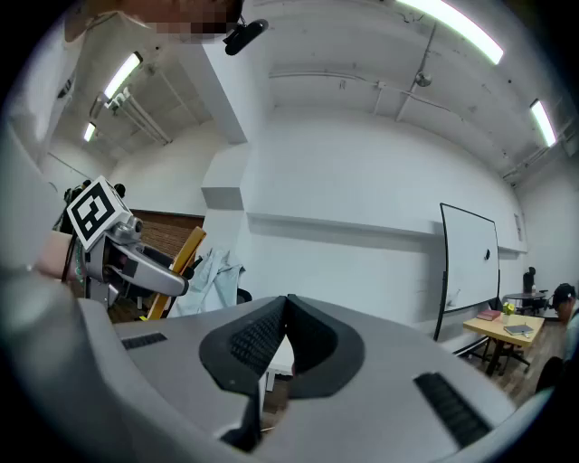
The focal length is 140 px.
The estimated depth of the surface at (259, 140) from the camera is 1228mm.
Depth-wise, the surface at (280, 184) exceeds the surface at (259, 309) by 1081mm.
Along the camera's viewing axis, the surface at (172, 247) is 1279mm out.
Between the surface at (172, 247) and the surface at (259, 309), the distance is 1810mm.
distance from the surface at (327, 259) to the surface at (280, 184) is roughly 771mm
From the lens, the surface at (396, 273) is about 1024mm away.
